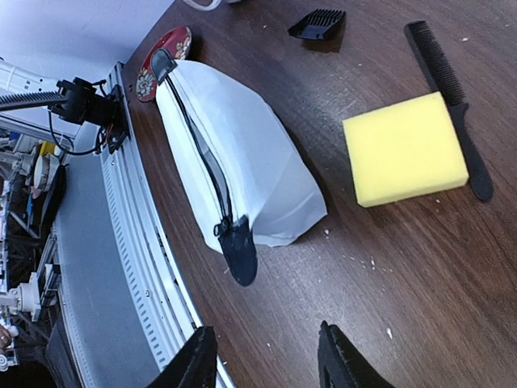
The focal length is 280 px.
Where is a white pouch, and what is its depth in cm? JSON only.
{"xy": [252, 190], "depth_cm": 16.2}
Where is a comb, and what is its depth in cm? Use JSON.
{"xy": [430, 56], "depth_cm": 20.0}
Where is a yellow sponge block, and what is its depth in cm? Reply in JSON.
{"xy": [405, 151], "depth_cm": 17.9}
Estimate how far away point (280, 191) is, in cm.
17.6
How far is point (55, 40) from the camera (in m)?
0.487
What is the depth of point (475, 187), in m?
0.168
